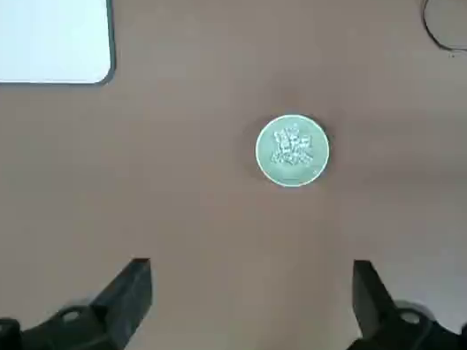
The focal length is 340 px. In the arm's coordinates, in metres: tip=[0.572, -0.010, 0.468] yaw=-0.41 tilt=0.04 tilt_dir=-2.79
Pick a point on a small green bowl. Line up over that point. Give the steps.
Small green bowl: pixel (292, 151)
Where the gripper would land: (279, 143)
Error right in the image ≈ 0.022 m
Error up in the image ≈ -0.013 m
Image right, in the arm's axes = (cos(yaw), sin(yaw)) = (cos(-0.41), sin(-0.41)) = (0.917, -0.399)
Image up, in the arm's axes = (-sin(yaw), cos(yaw)) = (0.399, 0.917)
Move = error right × image right + error up × image up = 0.022 × (0.917, -0.399) + (-0.013) × (0.399, 0.917) = (0.015, -0.021) m
New position = tip + move = (0.572, -0.010) + (0.015, -0.021) = (0.587, -0.031) m
Length of the move = √(0.015² + (-0.021)²) = 0.026 m
Lined up to begin with (within 0.02 m)? 0.026 ≥ 0.02, so no
